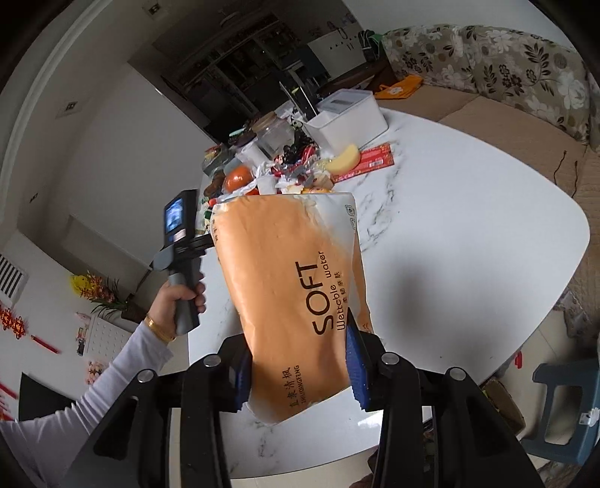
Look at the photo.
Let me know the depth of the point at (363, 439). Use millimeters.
198 millimeters.
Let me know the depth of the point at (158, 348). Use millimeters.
274 millimeters.
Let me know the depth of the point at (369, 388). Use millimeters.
70 millimeters.
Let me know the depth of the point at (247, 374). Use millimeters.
85 millimeters.
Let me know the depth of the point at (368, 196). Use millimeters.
384 millimeters.
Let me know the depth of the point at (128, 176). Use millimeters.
2357 millimeters.
